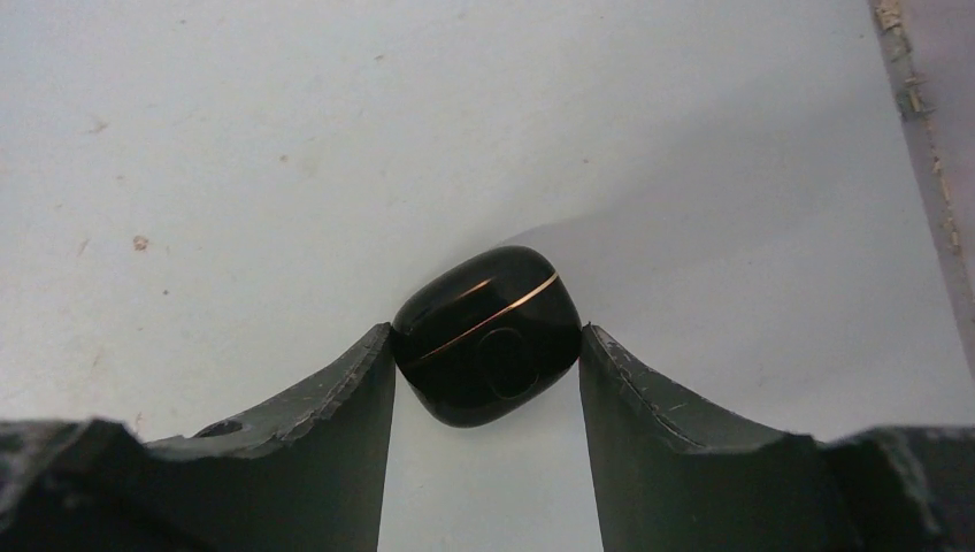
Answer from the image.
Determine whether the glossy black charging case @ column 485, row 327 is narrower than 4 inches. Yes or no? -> yes
